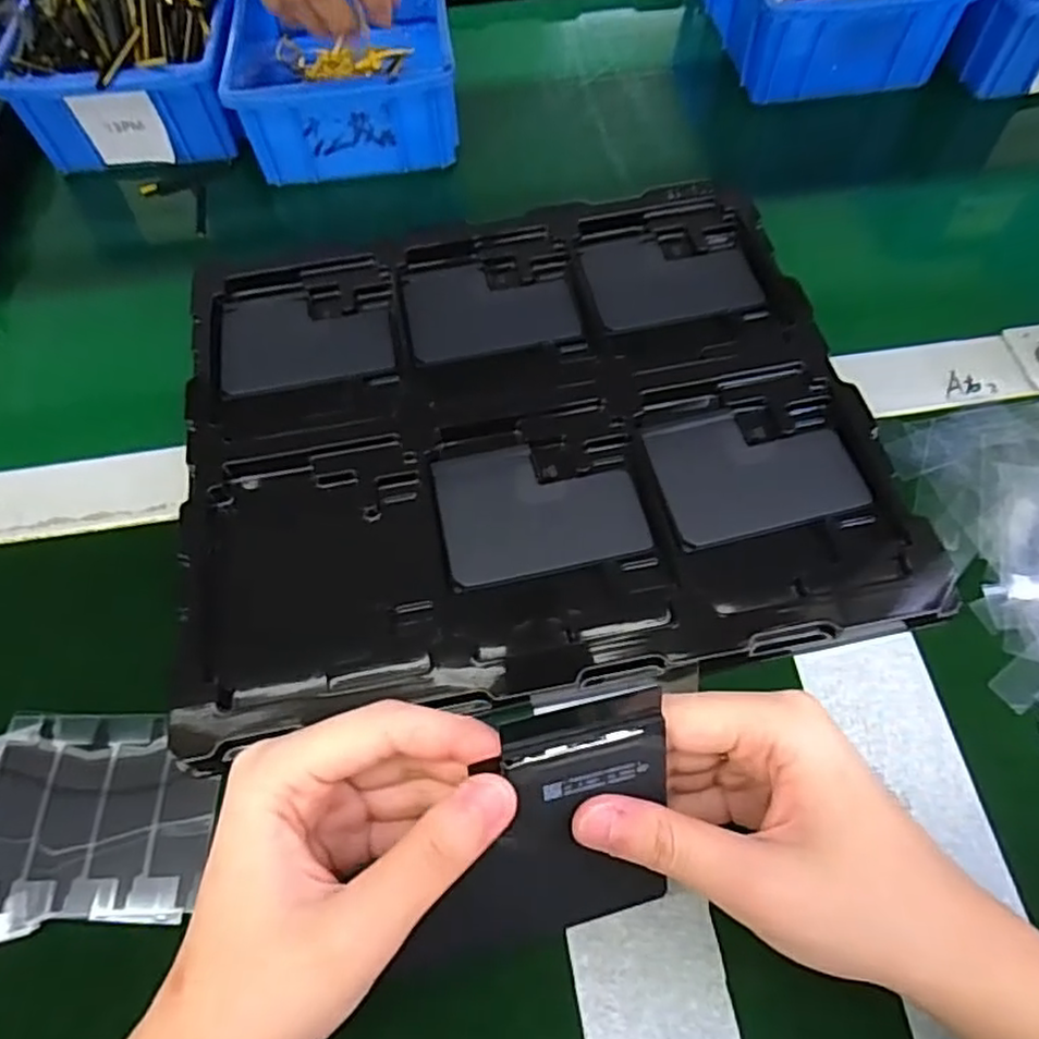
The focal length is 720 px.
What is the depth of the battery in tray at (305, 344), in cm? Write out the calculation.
Endpoints: (219, 352), (390, 329)
Real size: about 9.3 cm
Size in the image = sqrt((390 - 219)^2 + (352 - 329)^2) = 173 px
Distance = focal length * real size / size in the image = 720 * 9.3 / 173 = 38.7 cm
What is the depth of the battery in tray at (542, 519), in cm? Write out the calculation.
Endpoints: (442, 531), (637, 494)
Real size: about 9.2 cm
Size in the image = sqrt((637 - 442)^2 + (531 - 494)^2) = 198 px
Distance = focal length * real size / size in the image = 720 * 9.2 / 198 = 33.5 cm
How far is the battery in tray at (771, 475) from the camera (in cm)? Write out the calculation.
Endpoints: (663, 492), (847, 450)
Real size: about 8.8 cm
Size in the image = sqrt((847 - 663)^2 + (492 - 450)^2) = 189 px
Distance = focal length * real size / size in the image = 720 * 8.8 / 189 = 33.5 cm
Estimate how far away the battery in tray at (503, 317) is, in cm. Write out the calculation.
Endpoints: (407, 321), (571, 294)
Real size: about 9.0 cm
Size in the image = sqrt((571 - 407)^2 + (321 - 294)^2) = 166 px
Distance = focal length * real size / size in the image = 720 * 9.0 / 166 = 39.0 cm
